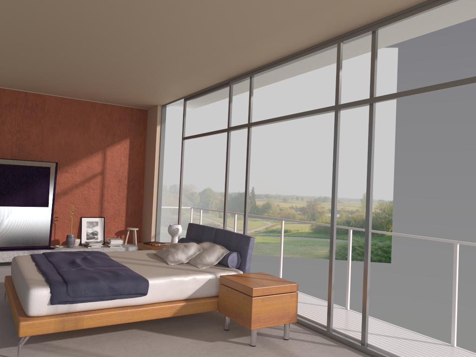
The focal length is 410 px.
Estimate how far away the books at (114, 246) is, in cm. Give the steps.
Endpoints: (107, 245), (122, 246)
Physical size ≈ 29.2 cm
Size in the image = √((122 - 107)² + (246 - 245)²) = 15 px
Distance from the camera = focal length · physical size / size in the image = 410 · 29.2 / 15 = 798.1 cm
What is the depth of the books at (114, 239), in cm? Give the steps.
Endpoints: (106, 239), (122, 239)
Physical size ≈ 31.4 cm
Size in the image = 122 - 106 = 16 px
Distance from the camera = focal length · physical size / size in the image = 410 · 31.4 / 16 = 804.6 cm
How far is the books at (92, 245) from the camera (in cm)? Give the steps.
Endpoints: (82, 244), (102, 244)
Physical size ≈ 38.2 cm
Size in the image = 102 - 82 = 20 px
Distance from the camera = focal length · physical size / size in the image = 410 · 38.2 / 20 = 783.1 cm
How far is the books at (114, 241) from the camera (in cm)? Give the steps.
Endpoints: (105, 240), (123, 241)
Physical size ≈ 34.1 cm
Size in the image = √((123 - 105)² + (241 - 240)²) = 18 px
Distance from the camera = focal length · physical size / size in the image = 410 · 34.1 / 18 = 776.7 cm
